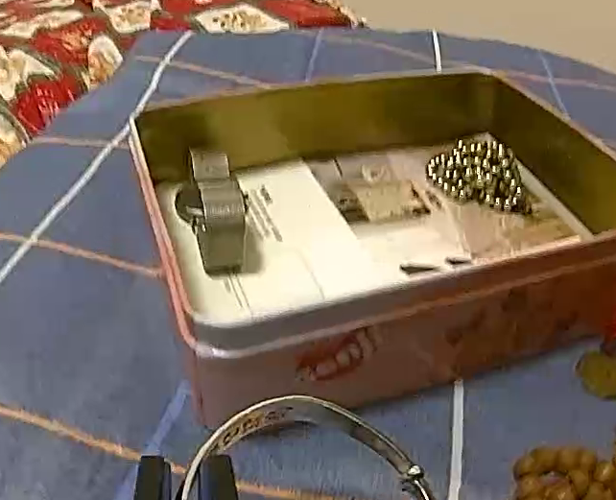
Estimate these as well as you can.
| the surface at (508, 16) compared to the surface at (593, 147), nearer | the surface at (593, 147) |
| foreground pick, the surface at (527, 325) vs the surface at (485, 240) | the surface at (527, 325) |
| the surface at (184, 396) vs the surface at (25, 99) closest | the surface at (184, 396) |
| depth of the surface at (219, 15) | 21.1 inches |
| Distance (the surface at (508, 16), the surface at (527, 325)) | 52.1 inches |
